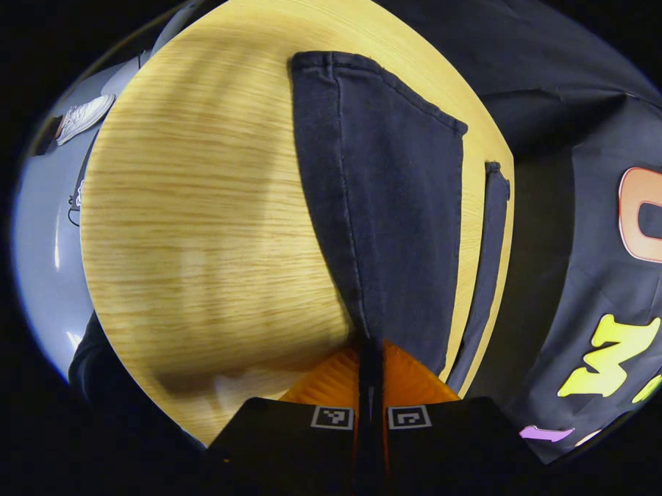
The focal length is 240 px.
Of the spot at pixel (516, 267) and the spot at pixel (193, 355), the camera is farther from the spot at pixel (516, 267).
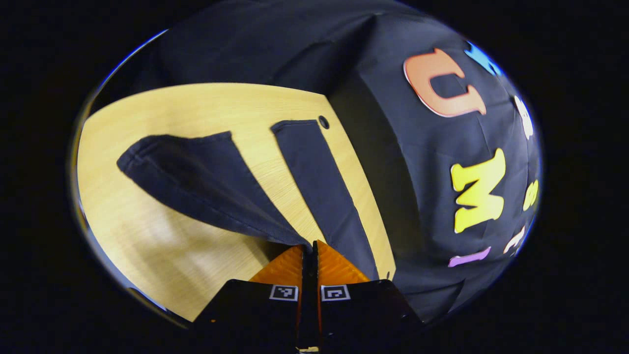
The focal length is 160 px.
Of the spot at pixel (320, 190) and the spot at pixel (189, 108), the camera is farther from the spot at pixel (320, 190).
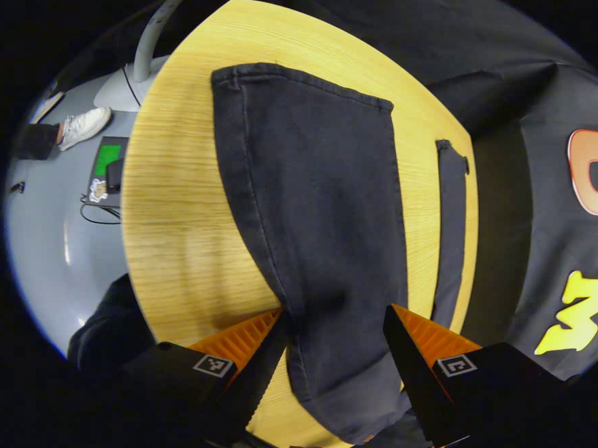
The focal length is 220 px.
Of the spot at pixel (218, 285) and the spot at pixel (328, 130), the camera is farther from the spot at pixel (328, 130).
